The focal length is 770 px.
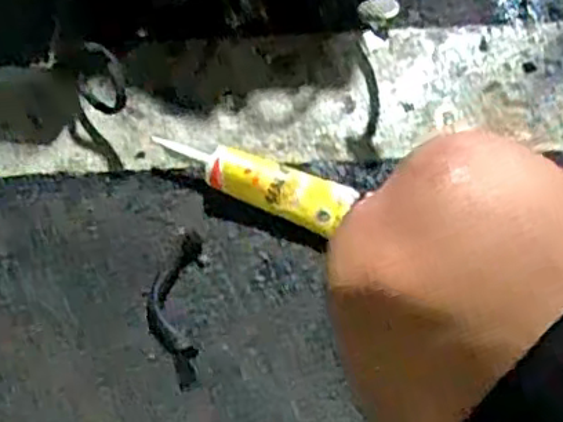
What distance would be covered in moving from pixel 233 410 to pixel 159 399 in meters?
0.068

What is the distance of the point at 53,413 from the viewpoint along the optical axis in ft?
2.250

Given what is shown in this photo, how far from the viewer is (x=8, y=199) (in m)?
0.757

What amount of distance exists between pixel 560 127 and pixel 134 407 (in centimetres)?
48.4

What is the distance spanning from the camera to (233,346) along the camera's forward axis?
69.5 cm

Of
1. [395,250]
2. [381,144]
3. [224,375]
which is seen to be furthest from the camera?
[381,144]

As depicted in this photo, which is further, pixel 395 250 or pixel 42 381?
pixel 42 381

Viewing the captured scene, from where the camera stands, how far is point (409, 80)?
0.785m

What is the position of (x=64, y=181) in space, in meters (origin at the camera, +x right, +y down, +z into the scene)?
(-0.216, -0.029, 0.768)

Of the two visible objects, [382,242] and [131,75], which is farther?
[131,75]

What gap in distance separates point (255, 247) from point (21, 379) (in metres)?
0.241

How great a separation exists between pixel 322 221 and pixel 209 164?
12.1 centimetres

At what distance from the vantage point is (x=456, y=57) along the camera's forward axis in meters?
0.796

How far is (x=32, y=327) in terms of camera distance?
71.0 cm

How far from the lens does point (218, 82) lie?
2.614ft

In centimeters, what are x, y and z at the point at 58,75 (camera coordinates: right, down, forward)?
(-21.9, -13.3, 75.8)

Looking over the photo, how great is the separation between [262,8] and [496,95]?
251 millimetres

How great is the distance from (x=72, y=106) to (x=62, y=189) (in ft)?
0.279

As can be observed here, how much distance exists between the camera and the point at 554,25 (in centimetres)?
79.9

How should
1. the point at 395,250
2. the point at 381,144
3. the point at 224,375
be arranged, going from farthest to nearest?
the point at 381,144 > the point at 224,375 > the point at 395,250

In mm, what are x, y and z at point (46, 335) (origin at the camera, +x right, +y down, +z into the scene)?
(-214, 114, 705)

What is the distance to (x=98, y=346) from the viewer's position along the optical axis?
0.702 m

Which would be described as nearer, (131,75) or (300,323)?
(300,323)
